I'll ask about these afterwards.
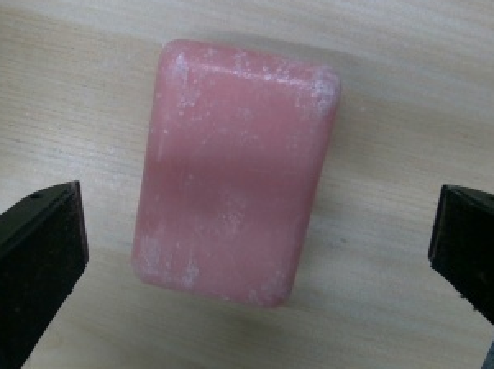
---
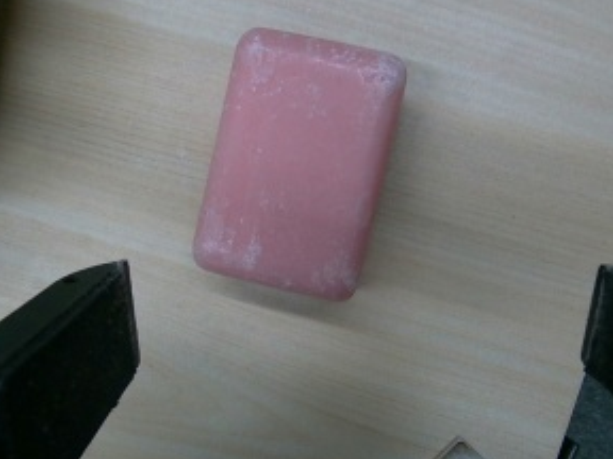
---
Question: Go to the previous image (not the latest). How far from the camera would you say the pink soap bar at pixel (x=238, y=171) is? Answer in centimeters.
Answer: 10.1

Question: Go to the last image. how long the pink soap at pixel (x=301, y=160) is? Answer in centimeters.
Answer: 7.4

